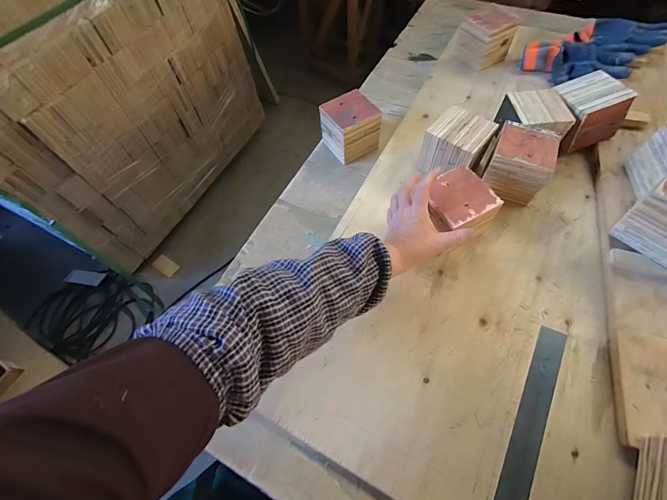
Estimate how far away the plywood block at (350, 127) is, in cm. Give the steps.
Opposite edges: (336, 97), (366, 154)
Actual size ~ 13.1 cm
Size in pixels = sqrt((366 - 336)**2 + (154 - 97)**2) = 64 px
Focal length ~ 310 px
Depth = focal length * actual size / size in pixels = 310 * 13.1 / 64 = 63.5 cm
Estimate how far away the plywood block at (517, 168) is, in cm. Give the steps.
Opposite edges: (534, 129), (506, 201)
Actual size ~ 13.5 cm
Size in pixels = sqrt((534 - 506)**2 + (201 - 129)**2) = 77 px
Depth = focal length * actual size / size in pixels = 310 * 13.5 / 77 = 54.4 cm
